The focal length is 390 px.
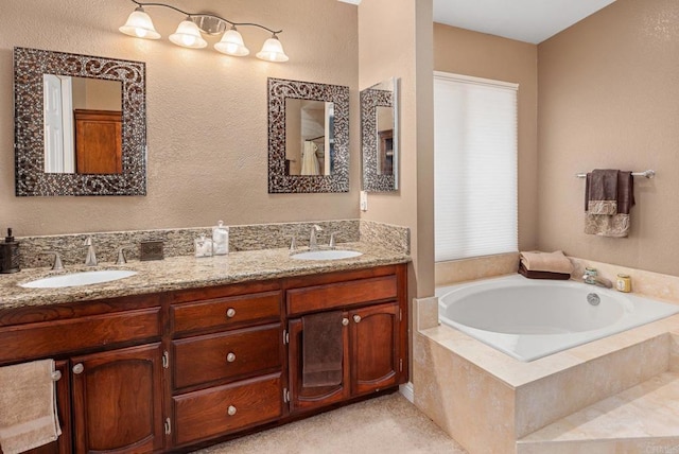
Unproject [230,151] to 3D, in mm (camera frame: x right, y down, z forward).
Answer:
(-674, -470, 2420)

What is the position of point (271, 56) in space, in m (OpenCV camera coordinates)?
(-0.43, -1.06, 2.43)

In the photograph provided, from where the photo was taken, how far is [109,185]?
2127mm

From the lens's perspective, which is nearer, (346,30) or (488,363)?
(488,363)

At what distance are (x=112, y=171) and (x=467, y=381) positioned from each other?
2136 mm

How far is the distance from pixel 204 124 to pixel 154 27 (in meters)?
0.58

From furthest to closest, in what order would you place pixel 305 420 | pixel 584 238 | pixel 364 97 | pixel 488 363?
1. pixel 584 238
2. pixel 364 97
3. pixel 305 420
4. pixel 488 363

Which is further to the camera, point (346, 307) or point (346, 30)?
point (346, 30)

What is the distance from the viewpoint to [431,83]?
7.32 feet

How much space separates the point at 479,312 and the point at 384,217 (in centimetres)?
111

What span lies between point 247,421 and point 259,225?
1.14m

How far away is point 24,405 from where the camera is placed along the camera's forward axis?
1448mm

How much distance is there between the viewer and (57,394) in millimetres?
1522

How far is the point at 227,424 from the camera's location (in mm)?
1859

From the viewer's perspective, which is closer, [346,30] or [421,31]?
[421,31]

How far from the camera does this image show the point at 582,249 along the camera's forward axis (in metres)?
3.20

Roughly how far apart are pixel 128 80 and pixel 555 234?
343 cm

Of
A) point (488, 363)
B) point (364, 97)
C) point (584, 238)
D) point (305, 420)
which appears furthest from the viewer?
point (584, 238)

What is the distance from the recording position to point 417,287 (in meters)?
2.26

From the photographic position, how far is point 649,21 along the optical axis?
2.66 m

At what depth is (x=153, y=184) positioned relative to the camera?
2.23 metres

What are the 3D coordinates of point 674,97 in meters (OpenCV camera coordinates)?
(2.20, -0.85, 2.56)

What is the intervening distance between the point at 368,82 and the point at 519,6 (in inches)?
51.0
